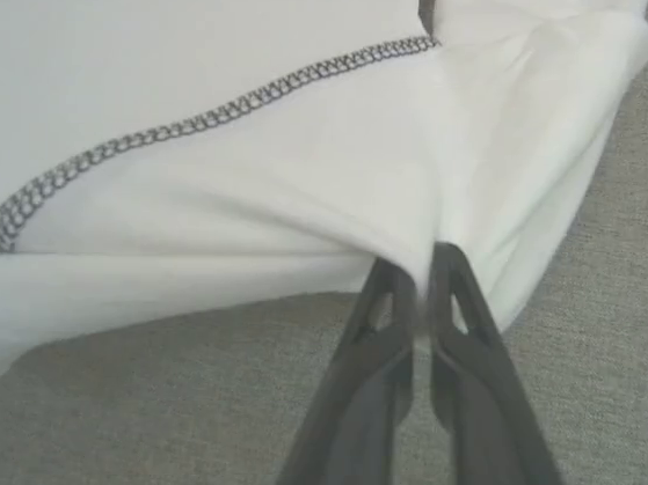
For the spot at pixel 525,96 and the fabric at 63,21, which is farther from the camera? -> fabric at 63,21
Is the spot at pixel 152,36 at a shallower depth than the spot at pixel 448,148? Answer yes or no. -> no
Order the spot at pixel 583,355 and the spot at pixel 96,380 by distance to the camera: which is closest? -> spot at pixel 583,355
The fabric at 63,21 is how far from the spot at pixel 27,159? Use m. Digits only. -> 0.062
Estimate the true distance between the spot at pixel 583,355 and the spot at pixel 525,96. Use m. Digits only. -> 0.079
